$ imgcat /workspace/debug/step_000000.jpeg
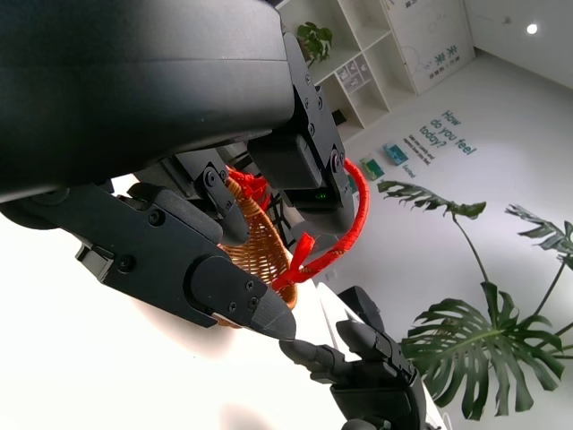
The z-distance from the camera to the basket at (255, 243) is 19 inches.
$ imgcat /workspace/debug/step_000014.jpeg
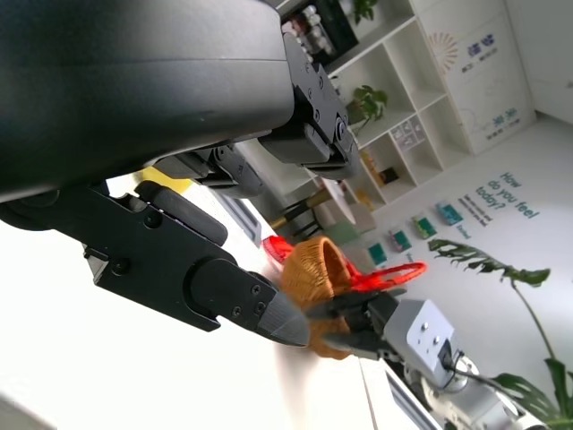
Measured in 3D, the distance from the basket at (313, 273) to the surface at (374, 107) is 142 inches.
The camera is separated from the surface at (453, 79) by 132 inches.
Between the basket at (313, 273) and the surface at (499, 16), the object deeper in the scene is the surface at (499, 16).
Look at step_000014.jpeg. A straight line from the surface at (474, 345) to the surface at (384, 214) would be 70 inches long.
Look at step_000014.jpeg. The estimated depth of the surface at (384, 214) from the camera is 156 inches.
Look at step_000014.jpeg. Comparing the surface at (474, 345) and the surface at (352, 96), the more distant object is the surface at (352, 96).
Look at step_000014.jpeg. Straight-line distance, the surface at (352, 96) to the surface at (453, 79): 39 inches.
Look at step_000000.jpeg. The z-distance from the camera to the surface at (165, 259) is 3 inches.
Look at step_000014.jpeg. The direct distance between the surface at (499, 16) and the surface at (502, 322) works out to 102 inches.
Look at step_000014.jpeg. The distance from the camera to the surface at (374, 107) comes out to 149 inches.
